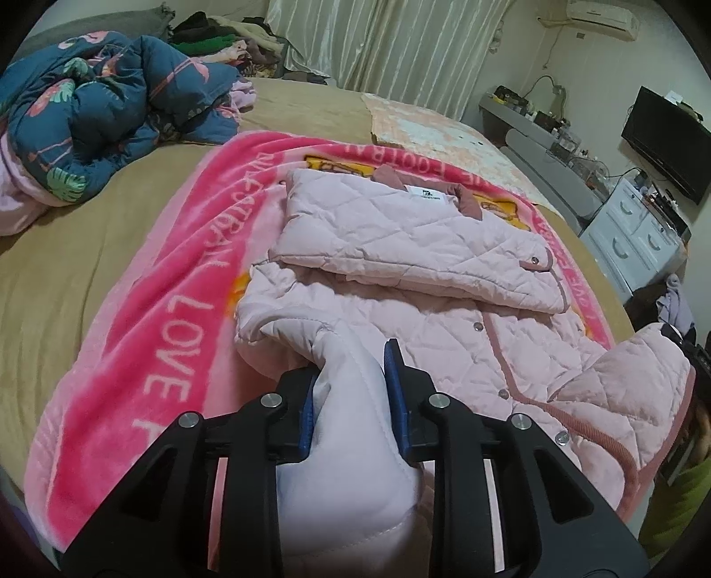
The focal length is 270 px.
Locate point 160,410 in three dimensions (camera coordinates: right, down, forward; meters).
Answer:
(-0.178, 0.117, 0.183)

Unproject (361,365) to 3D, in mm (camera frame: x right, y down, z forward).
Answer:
(2, 29, 95)

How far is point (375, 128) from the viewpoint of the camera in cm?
83.8

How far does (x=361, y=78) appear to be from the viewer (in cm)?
201.3

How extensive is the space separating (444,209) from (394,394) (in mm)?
359

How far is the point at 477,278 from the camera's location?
309 mm

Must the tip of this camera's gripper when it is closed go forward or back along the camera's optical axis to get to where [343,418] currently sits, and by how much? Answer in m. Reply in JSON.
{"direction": "back", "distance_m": 0.054}

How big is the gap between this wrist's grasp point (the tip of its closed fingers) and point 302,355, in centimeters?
3.1

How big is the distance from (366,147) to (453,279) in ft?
1.430

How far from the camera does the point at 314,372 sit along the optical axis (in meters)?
0.097

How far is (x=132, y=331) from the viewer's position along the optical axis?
21.1 centimetres

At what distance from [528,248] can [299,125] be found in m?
0.718

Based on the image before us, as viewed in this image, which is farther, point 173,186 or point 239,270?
point 173,186

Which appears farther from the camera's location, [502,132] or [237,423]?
[502,132]

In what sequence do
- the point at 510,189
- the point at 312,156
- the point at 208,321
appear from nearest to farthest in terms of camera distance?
the point at 208,321
the point at 312,156
the point at 510,189

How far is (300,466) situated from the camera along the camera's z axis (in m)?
0.064

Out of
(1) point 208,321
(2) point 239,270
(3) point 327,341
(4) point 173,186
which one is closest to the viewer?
(3) point 327,341

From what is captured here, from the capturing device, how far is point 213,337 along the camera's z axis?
25.5 centimetres

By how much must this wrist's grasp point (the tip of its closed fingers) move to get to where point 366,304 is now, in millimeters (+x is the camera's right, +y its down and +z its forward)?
(13, -11, 172)

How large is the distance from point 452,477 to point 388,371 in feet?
0.169

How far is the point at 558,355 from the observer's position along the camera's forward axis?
31.6 centimetres

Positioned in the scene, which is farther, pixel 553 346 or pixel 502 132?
pixel 502 132

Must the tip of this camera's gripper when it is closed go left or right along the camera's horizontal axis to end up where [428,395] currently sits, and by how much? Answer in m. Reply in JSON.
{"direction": "right", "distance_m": 0.024}

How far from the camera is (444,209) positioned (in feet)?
1.276

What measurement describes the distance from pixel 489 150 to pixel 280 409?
1419 millimetres

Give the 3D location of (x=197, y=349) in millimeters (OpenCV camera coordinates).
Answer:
(-160, 68, 240)

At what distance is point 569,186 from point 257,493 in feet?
6.594
